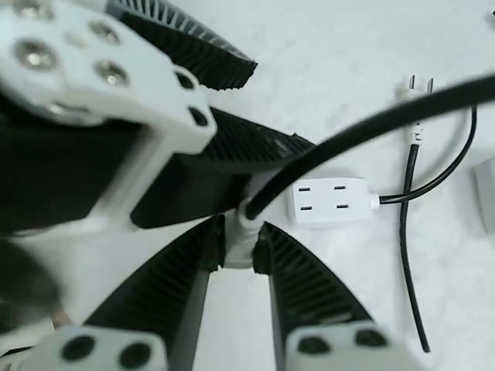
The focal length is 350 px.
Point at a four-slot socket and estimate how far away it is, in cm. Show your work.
Location: (329, 201)
Edge pixels: (289, 204), (378, 198)
Apparent size = √((378 − 289)² + (204 − 198)²) = 89 px
Actual size ≈ 5.7 cm
Distance = focal length × actual size ÷ apparent size = 350 × 5.7 ÷ 89 = 22.4 cm
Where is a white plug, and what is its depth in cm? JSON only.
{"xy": [238, 247], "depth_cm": 12.4}
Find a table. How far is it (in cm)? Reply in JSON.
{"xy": [348, 46], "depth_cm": 28.6}
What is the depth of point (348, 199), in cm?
21.9
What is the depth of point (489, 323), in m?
0.205
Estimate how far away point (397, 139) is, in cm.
25.1
